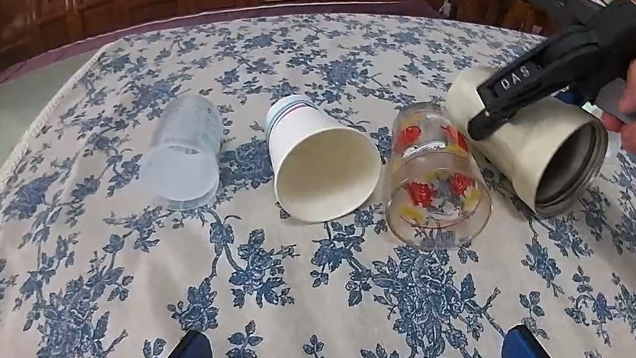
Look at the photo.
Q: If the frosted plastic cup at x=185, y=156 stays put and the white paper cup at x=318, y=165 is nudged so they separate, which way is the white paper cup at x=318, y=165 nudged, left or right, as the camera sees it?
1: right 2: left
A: 1
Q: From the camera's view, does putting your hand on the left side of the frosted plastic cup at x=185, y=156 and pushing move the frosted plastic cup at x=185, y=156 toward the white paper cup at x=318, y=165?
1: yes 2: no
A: 1
